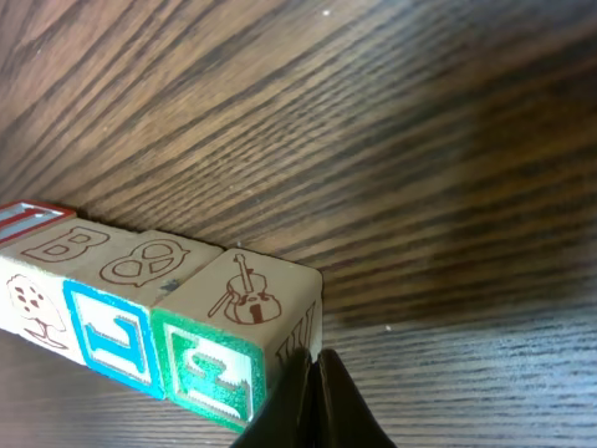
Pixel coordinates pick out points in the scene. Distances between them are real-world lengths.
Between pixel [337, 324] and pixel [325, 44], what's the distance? 68 mm.
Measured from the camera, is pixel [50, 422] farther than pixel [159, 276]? Yep.
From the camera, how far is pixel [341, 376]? 77 mm.
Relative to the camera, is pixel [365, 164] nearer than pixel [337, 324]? Yep.
